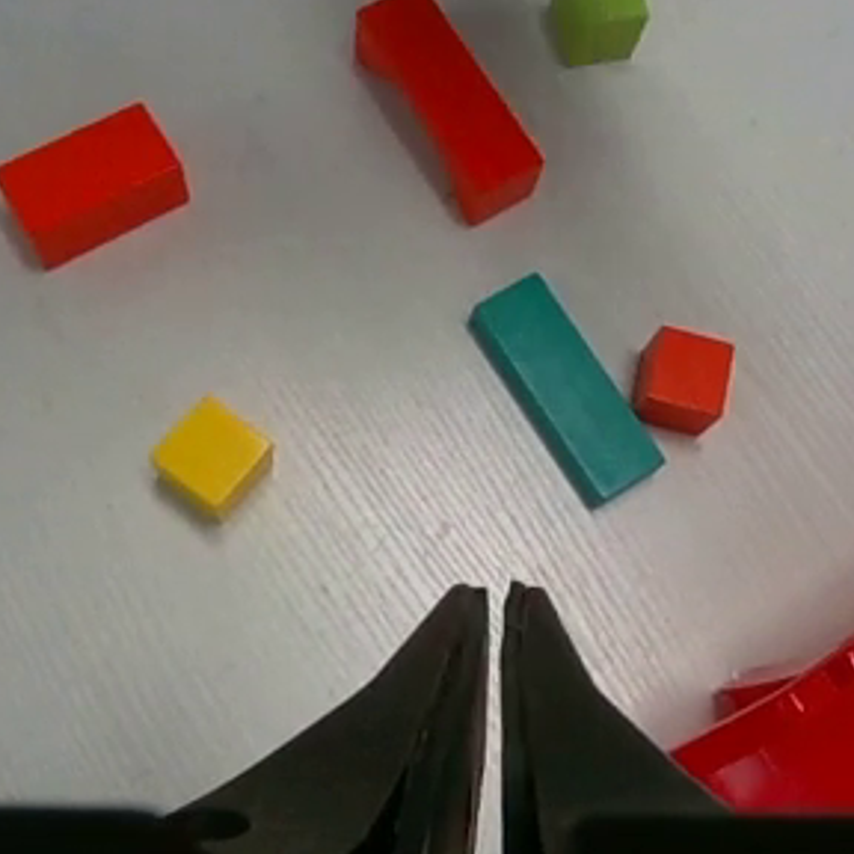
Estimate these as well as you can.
To push the red block at 410,45 toward the yellow cube at 212,455, should I put my hand on the left or right side of the red block at 410,45, as seen from the camera?
Answer: right
A hand sweeping in sideways from the left side of the frame would come level with which one first, the yellow cube at 212,455 or the red block at 410,45?
Answer: the yellow cube
In a horizontally flipped print of this photo, which half, left or right, should you tell a friend to check for the orange cube at 680,392?
Answer: left
